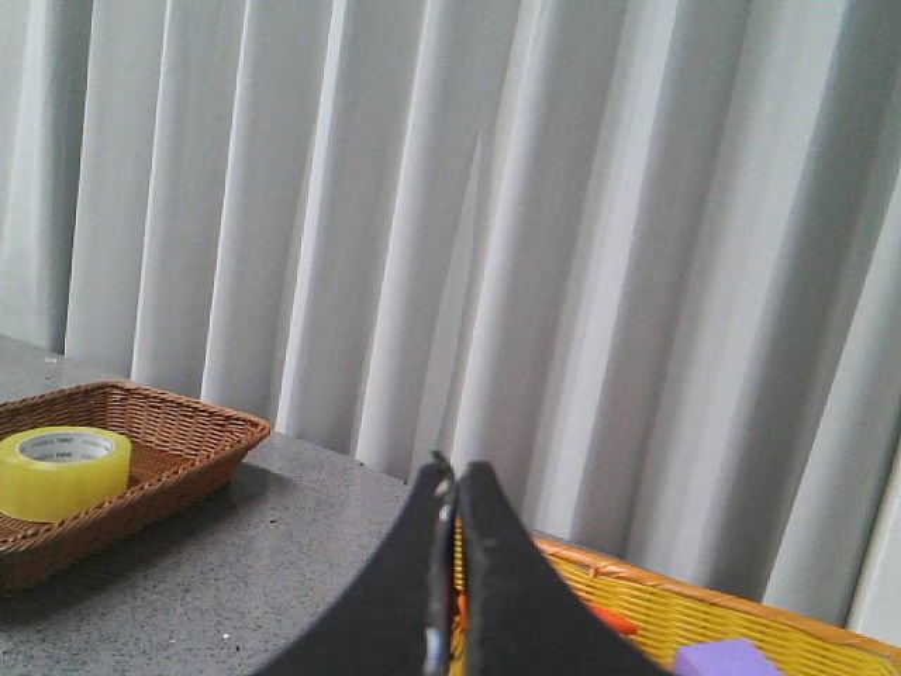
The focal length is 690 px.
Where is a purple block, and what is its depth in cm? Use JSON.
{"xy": [736, 655], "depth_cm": 49.0}
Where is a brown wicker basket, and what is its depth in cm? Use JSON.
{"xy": [189, 442], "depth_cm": 77.3}
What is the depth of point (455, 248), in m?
0.848
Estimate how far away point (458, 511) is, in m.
0.095
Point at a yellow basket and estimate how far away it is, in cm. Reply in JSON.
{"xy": [677, 613], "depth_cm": 56.5}
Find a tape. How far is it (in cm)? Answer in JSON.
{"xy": [58, 471], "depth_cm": 59.2}
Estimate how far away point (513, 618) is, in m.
0.070
